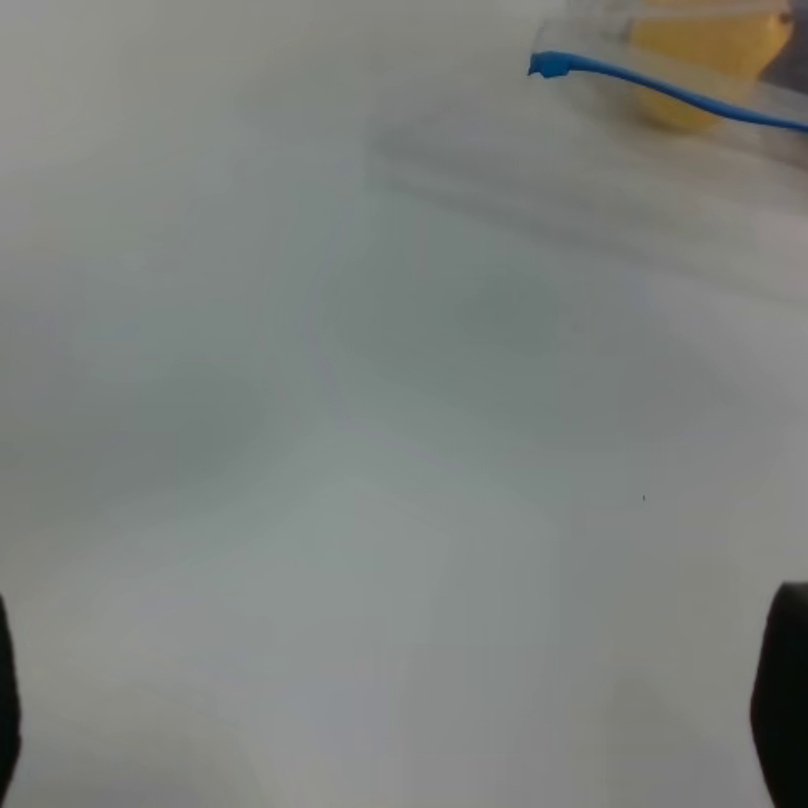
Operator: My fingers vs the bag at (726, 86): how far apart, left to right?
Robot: right by 16.4 centimetres
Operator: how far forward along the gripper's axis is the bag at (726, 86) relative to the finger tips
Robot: 38.7 centimetres
